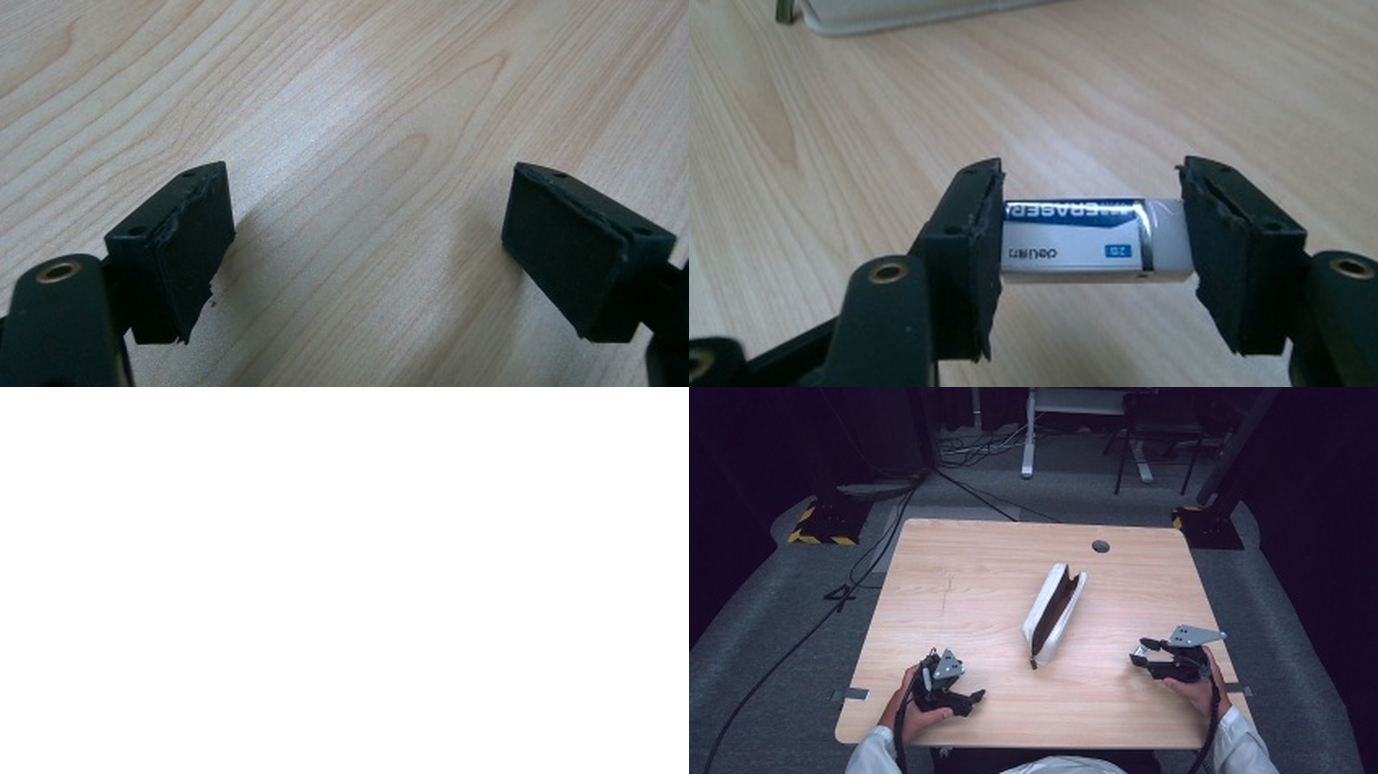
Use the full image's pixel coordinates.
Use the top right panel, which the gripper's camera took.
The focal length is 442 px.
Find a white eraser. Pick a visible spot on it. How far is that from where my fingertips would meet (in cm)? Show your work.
Where the fingertips would meet: at (1091, 185), depth ~ 11.2 cm
White eraser: at (1089, 244), depth ~ 9.5 cm
Ahead = object depth - fingertip depth = 9.5 - 11.2 = -1.7 cm
Right of the fingertips ~ -0.2 cm
Down from the fingertips ~ 1.2 cm
Total distance = sqrt(ahead**2 + right**2 + down**2) = sqrt((-1.7)**2 + (-0.2)**2 + 1.2**2) = 2.1 cm
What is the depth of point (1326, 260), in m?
0.07
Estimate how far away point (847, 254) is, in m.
0.15
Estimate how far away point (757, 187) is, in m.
0.17
